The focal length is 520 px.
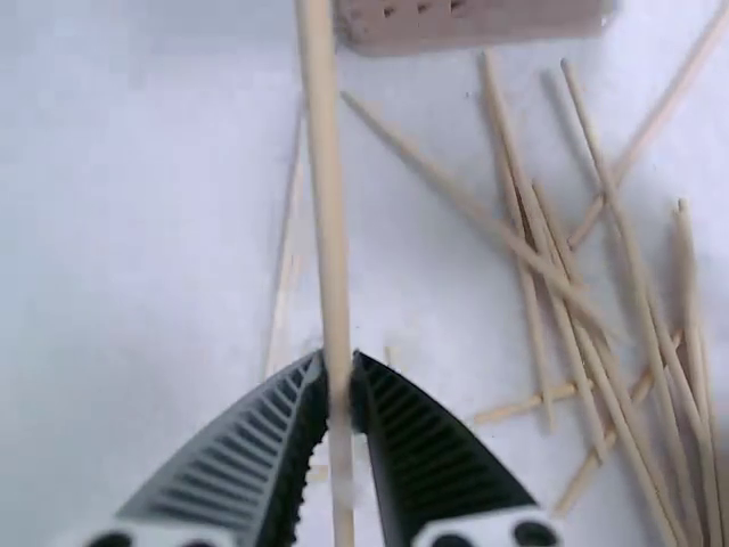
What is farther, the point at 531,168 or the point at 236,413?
the point at 531,168

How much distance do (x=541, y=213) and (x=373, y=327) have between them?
3.75 inches

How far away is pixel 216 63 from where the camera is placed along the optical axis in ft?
0.801

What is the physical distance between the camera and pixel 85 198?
0.262 meters

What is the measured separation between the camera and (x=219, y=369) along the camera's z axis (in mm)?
264

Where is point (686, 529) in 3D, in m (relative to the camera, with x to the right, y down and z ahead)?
(0.153, 0.120, 0.235)

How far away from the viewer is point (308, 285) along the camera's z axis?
0.254m

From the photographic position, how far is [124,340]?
0.268 meters

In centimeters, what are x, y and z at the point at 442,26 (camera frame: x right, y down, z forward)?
(4.0, -10.7, 23.2)

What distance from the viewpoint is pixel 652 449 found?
0.241 m

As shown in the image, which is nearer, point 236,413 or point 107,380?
point 236,413

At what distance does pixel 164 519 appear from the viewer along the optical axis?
8.2cm

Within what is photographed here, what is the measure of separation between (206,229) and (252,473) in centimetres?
18.2

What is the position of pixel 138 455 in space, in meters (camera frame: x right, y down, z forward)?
(-0.112, 0.099, 0.273)

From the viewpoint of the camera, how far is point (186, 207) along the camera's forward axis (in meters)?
0.256

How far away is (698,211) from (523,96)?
9.4cm

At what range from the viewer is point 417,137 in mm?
240

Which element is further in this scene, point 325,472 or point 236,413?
point 325,472

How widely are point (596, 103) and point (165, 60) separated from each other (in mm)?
199

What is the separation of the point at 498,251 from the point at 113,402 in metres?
0.210

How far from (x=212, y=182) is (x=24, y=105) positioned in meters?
0.104
